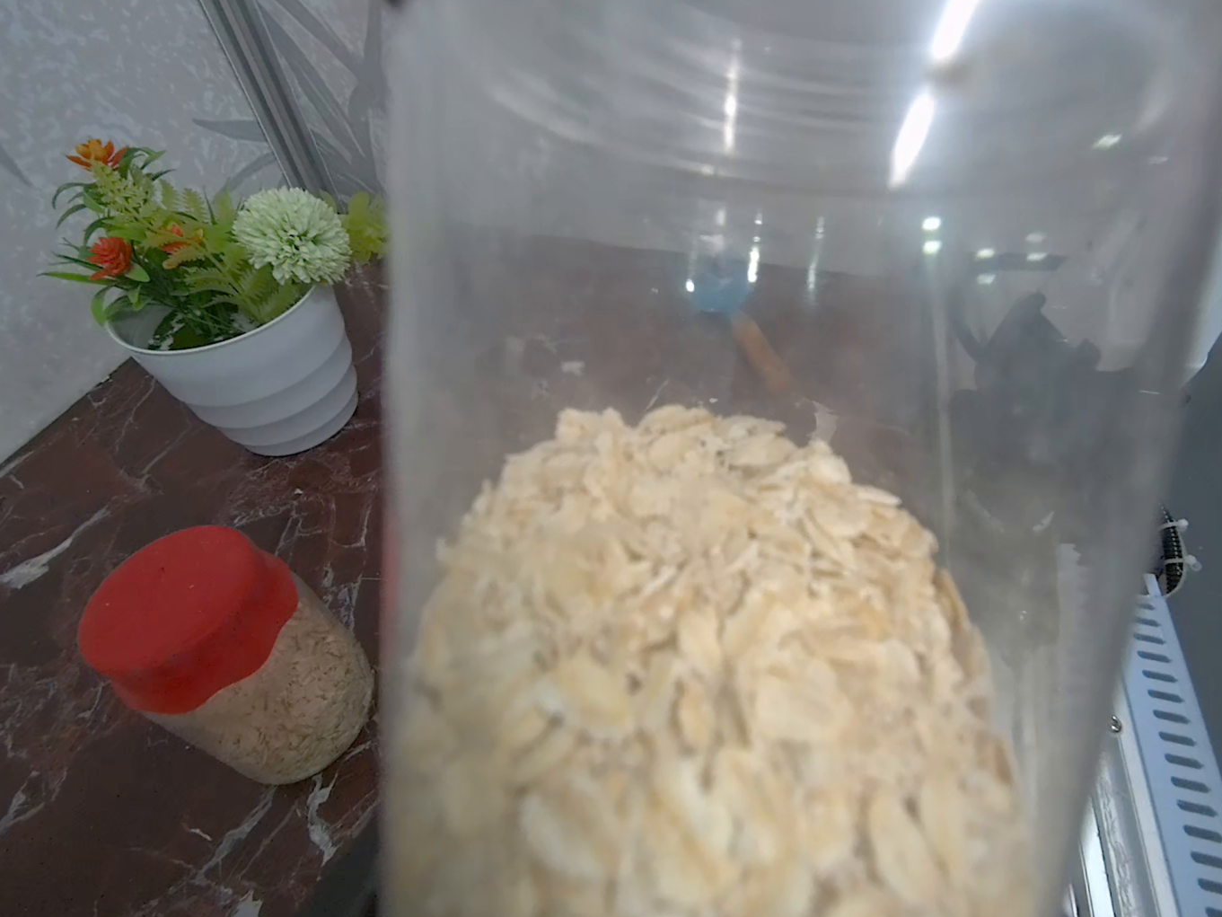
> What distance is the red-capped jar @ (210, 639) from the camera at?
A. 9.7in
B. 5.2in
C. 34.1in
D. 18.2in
A
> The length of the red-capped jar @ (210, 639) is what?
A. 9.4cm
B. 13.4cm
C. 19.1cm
B
